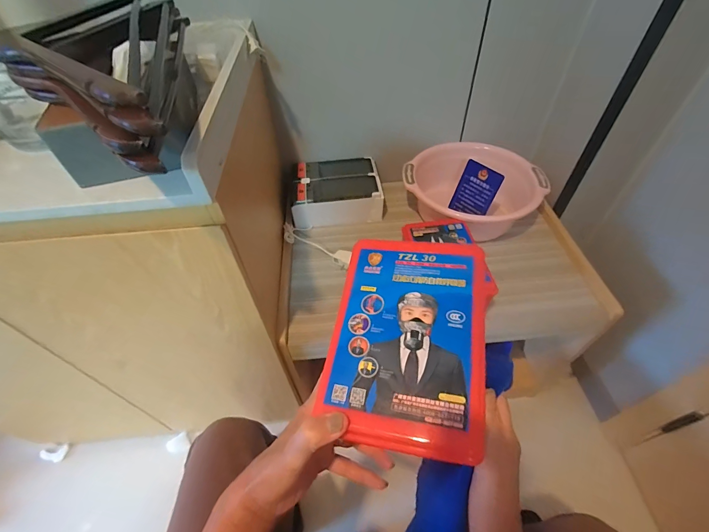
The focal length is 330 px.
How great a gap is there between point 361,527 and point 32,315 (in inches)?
31.99

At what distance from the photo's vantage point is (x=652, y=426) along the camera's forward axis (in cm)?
80.4

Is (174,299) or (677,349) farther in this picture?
(677,349)

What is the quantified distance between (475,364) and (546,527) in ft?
1.326

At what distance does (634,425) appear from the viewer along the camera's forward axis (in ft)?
2.790

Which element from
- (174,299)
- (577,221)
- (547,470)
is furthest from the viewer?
(547,470)

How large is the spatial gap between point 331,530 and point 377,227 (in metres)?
0.754

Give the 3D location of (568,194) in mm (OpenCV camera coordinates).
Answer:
(529, -175, 820)

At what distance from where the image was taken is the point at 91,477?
0.925m

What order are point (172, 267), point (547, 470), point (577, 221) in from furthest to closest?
point (547, 470) → point (577, 221) → point (172, 267)

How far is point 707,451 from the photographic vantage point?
68.9 cm

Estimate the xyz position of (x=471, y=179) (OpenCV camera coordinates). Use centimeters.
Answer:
(28.1, -20.8, 79.6)

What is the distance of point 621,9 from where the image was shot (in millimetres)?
682

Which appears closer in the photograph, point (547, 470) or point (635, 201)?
point (635, 201)

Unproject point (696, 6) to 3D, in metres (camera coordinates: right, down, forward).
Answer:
(0.626, -0.473, 0.607)

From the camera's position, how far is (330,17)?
0.851m

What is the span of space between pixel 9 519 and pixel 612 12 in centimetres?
184.9

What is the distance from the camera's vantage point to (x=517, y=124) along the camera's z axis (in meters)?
0.900

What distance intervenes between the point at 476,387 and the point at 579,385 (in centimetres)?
101.8

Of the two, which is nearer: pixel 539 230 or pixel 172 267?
pixel 172 267

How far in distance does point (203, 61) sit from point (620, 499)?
1.361 meters

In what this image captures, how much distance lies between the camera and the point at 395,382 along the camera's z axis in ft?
0.895

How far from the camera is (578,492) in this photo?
0.953 m
